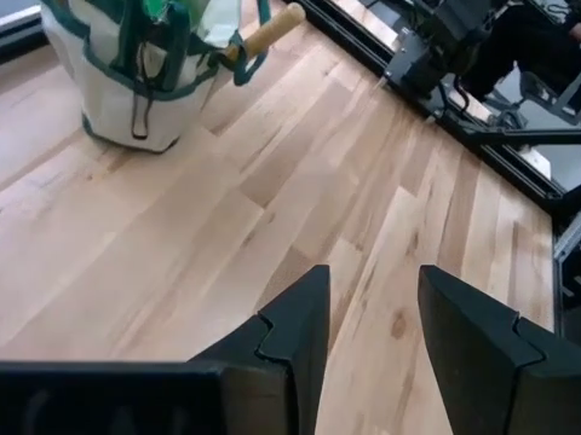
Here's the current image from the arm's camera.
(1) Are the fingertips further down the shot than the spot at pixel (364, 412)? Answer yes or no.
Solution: No.
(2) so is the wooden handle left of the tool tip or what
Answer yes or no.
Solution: yes
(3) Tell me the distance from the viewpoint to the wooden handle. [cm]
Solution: Around 32.2 centimeters.
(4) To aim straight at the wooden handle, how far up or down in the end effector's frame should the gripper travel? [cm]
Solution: Around 10.3 centimeters up, I think.
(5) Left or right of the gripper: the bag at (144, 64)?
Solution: Left for the bag.
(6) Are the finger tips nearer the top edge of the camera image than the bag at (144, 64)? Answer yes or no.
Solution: No.
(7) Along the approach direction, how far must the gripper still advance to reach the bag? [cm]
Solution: The bag: 22.0 centimeters.
